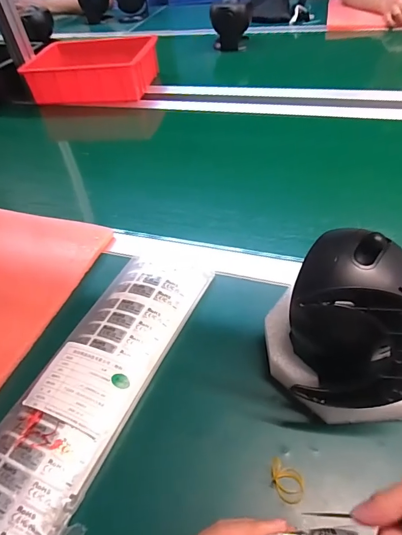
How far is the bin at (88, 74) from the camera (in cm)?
93.1
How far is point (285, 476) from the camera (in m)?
0.311
